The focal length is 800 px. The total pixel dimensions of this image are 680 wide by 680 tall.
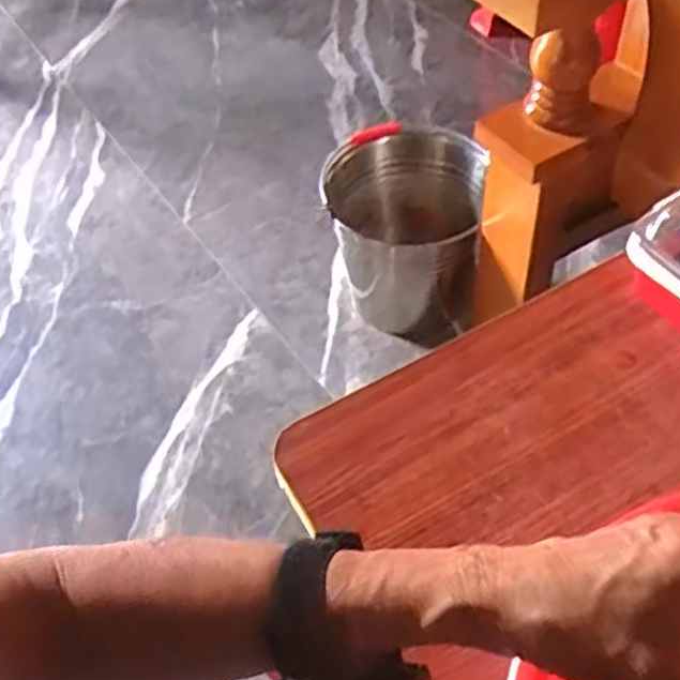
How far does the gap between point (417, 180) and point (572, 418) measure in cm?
72.4

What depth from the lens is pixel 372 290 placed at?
1264 mm

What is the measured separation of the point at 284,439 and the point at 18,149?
4.350 feet

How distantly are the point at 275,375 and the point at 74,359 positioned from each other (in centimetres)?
33.9

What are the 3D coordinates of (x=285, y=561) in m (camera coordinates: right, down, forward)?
(-0.023, 0.093, 0.335)

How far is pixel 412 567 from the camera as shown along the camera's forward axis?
0.321m

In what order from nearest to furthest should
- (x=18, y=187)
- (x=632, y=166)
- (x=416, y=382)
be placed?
(x=416, y=382) < (x=632, y=166) < (x=18, y=187)

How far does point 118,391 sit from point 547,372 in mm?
795

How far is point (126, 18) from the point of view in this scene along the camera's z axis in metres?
2.004

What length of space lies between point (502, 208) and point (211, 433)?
518 mm

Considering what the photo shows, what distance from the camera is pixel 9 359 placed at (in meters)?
1.329

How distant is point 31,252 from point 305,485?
113.1 cm

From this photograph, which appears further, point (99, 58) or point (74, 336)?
point (99, 58)

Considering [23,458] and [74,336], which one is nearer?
[23,458]

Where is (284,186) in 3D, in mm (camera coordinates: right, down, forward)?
(-107, -295, 1541)

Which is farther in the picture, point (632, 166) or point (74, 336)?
point (74, 336)

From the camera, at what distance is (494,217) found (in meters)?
1.083

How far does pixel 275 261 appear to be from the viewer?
4.520 feet

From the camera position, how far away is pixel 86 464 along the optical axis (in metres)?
1.151

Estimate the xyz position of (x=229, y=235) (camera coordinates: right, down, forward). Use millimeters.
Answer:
(-205, -195, 1484)

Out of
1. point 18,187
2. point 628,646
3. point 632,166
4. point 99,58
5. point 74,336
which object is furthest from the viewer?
point 99,58

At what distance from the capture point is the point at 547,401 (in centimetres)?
60.6

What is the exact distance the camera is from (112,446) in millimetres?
1161
